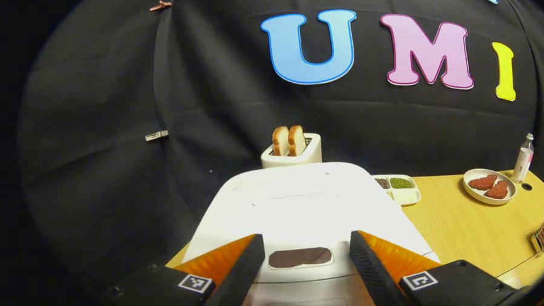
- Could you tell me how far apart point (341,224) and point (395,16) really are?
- 70.4cm.
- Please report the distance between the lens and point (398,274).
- 6.7cm.
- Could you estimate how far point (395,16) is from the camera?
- 38.4cm.
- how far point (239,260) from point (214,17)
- 84.2cm.
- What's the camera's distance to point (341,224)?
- 18.9cm.
